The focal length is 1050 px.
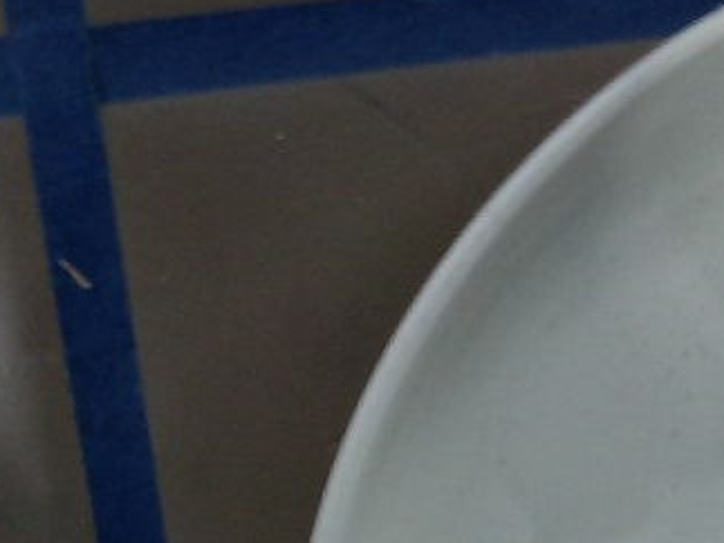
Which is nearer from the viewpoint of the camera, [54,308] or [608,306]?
[54,308]

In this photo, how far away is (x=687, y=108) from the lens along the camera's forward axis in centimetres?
16.1

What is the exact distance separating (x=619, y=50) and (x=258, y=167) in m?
0.059

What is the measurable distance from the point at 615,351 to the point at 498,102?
0.151 feet

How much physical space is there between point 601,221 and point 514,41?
3.1 cm

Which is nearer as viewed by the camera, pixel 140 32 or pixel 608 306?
pixel 140 32

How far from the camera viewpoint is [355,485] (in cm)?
16.8

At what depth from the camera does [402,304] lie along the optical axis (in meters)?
0.166

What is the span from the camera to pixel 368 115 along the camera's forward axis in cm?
15.8

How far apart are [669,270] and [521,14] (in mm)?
48

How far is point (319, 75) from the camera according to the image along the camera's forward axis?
0.510 ft

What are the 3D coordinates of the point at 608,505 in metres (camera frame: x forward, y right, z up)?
(0.181, 0.043, -0.041)

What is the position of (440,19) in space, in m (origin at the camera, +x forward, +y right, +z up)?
(0.159, 0.011, 0.037)

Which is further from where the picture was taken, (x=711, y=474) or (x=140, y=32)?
(x=711, y=474)

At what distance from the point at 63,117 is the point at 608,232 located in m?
0.085

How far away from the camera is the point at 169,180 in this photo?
0.501 ft

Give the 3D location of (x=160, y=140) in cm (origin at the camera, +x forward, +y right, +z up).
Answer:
(15.2, -2.9, 1.9)

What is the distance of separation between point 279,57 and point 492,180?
3.8cm

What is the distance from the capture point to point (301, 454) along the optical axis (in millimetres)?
166

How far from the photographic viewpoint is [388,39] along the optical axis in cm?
15.7

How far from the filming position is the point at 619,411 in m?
0.178
